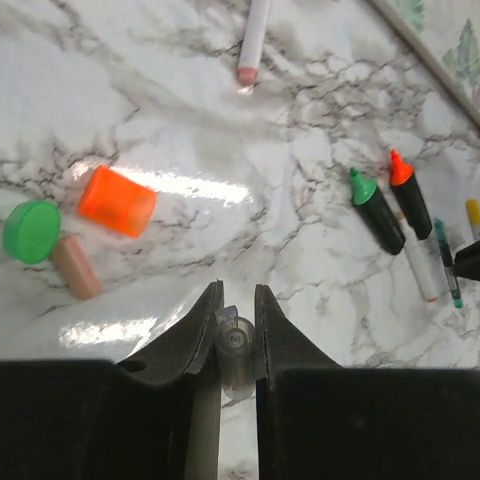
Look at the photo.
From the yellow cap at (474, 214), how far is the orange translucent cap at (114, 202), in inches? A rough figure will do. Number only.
17
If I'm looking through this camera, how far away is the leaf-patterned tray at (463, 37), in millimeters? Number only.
413
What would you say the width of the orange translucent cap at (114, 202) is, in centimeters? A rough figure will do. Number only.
3
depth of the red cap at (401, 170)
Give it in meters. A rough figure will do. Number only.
0.34
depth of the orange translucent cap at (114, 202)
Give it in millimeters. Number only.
187
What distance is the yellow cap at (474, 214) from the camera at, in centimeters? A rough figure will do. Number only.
46
